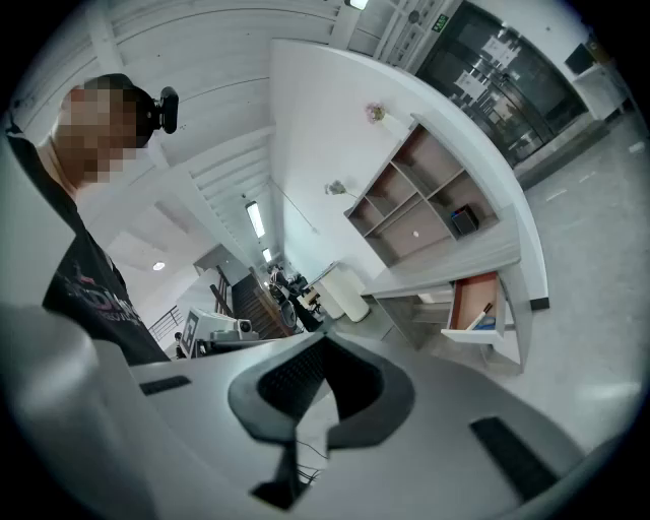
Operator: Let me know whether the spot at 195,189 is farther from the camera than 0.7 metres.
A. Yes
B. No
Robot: A
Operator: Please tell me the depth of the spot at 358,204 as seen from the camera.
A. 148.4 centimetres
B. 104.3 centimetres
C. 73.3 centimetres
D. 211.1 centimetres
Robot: B
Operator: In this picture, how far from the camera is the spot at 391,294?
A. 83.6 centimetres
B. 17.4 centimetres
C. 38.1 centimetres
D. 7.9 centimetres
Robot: A
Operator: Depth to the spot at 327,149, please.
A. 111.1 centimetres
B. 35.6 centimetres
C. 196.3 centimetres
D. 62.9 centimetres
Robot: A
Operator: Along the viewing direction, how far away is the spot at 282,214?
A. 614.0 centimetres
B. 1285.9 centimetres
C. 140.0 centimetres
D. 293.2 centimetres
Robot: D
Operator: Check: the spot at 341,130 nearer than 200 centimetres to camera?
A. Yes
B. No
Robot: A
